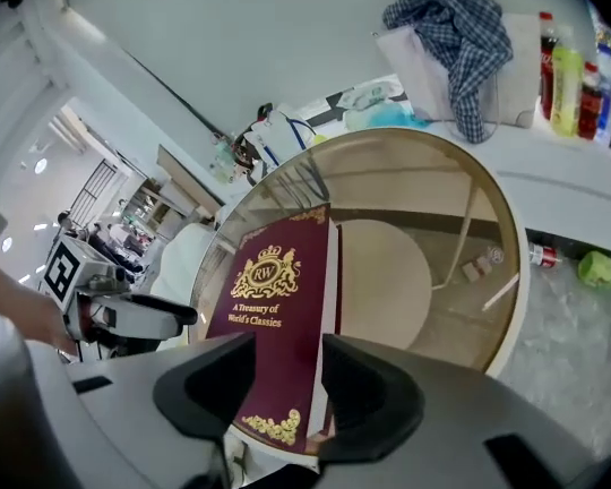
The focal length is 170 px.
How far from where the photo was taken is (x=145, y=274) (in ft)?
6.661

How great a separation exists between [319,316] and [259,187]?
1.573ft

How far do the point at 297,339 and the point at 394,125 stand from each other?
1.789ft

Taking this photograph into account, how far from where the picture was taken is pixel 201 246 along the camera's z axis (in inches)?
22.99

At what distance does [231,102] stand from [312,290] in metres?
1.070

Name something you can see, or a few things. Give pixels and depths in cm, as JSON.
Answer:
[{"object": "book", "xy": [277, 297], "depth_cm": 15.4}]

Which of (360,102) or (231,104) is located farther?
(231,104)

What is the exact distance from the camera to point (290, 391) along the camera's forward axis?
0.099 m

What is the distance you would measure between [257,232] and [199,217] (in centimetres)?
228.8

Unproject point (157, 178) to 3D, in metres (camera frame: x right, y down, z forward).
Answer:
(-2.209, -1.044, 1.973)

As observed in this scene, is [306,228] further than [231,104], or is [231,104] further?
[231,104]

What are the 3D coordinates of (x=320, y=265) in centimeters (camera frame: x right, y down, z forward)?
(1.4, 1.8, 15.0)

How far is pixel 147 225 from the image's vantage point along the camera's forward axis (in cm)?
186.1

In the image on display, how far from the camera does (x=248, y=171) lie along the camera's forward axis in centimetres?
93.5

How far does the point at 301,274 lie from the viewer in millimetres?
155

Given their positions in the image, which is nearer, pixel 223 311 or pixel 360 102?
pixel 223 311

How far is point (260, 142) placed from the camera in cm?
62.8

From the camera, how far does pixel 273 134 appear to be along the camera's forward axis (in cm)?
57.9
